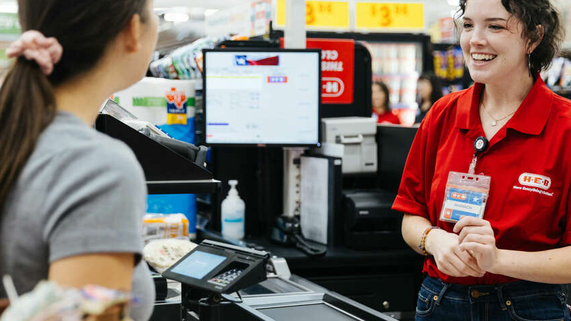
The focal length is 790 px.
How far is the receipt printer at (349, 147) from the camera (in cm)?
394.1
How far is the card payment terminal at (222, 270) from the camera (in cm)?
180.6
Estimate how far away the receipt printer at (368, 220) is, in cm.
377.1
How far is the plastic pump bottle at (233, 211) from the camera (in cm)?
393.6
